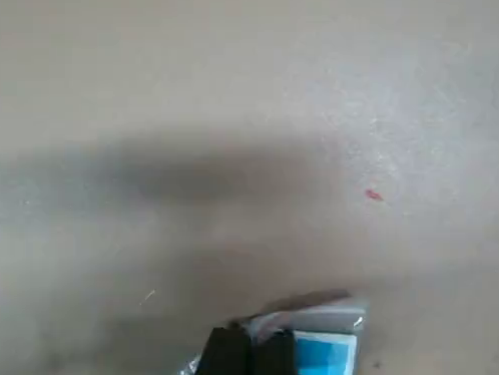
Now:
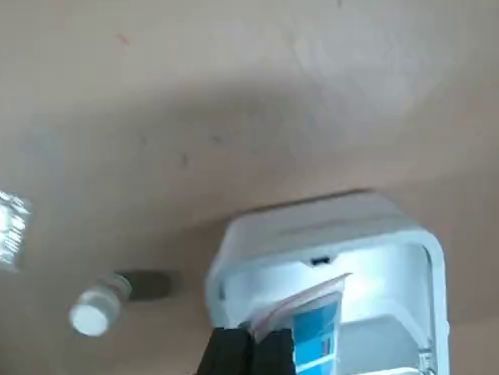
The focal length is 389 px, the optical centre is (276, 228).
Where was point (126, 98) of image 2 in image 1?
[341, 267]
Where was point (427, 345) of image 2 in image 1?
out of view
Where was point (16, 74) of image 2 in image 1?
[137, 220]
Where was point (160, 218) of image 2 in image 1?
out of view
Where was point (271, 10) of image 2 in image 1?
out of view
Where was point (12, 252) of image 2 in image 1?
out of view
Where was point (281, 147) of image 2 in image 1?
out of view
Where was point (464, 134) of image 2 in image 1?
out of view
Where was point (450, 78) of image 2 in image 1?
out of view
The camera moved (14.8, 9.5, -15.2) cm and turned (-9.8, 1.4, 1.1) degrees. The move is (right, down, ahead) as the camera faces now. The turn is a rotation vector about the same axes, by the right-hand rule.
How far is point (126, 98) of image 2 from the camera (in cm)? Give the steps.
Same point in image 1: (341, 267)
Lens distortion: small
Corrected for the turn = (341, 267) rotated by (9.8, -1.4, -1.1) degrees = (331, 199)
Disparity in x = 331 - 126 = 205 px
Pixels from centre = 331 - 276 = 55 px
Depth = (focal length × move right - pixels from centre × move ahead) / disparity = (389 × 14.8 - 55 × (-15.2)) / 205 = (5757.2 - (-836)) / 205 = 6593.2 / 205 = 32.2 cm
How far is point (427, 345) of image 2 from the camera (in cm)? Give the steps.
Same point in image 1: out of view, so can't triangulate
Depth ≈ 30.8 cm
